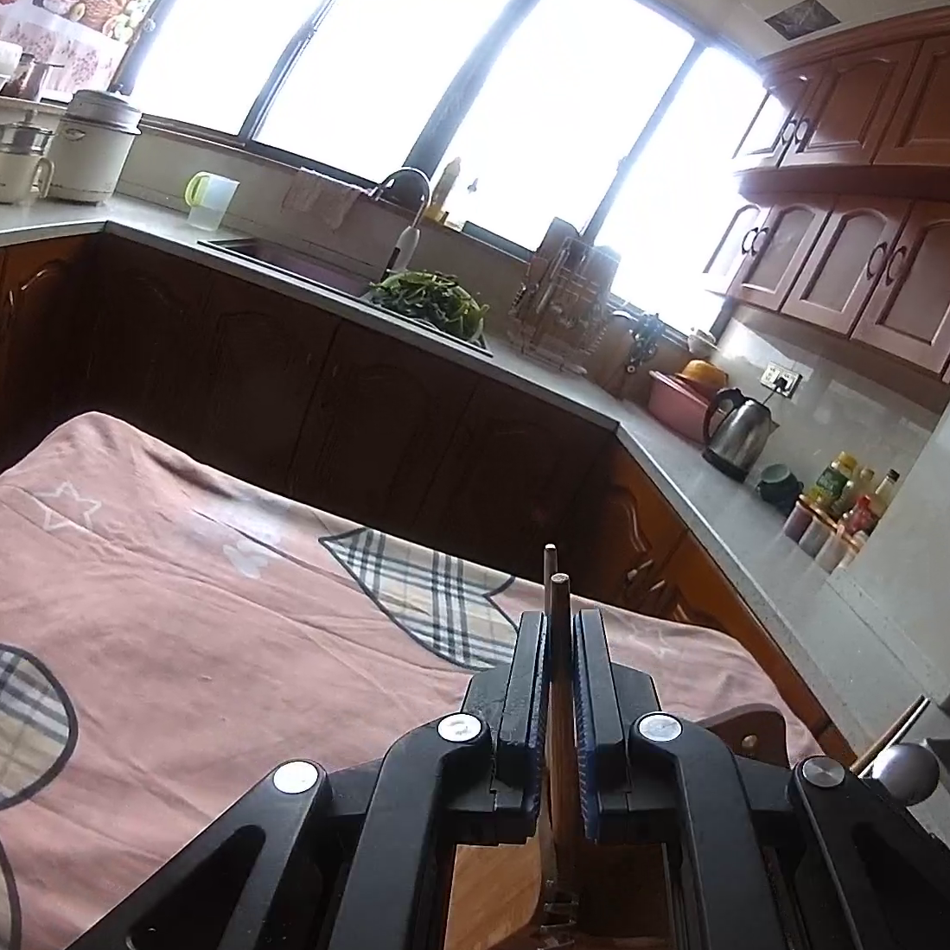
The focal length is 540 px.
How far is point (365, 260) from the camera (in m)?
1.493
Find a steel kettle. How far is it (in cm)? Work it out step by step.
Pixel: (741, 436)
Opposite edges: (705, 417), (762, 449)
Apparent size = sqrt((762 - 705)^2 + (449 - 417)^2) = 65 px
Actual size: about 19.0 cm
Depth = focal length * actual size / apparent size = 540 * 19.0 / 65 = 157.8 cm
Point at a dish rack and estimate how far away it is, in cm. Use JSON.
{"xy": [558, 315], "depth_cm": 155.5}
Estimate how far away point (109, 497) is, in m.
0.313
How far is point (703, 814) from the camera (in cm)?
6.1
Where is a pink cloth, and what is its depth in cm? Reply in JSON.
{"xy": [213, 647], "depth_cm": 27.6}
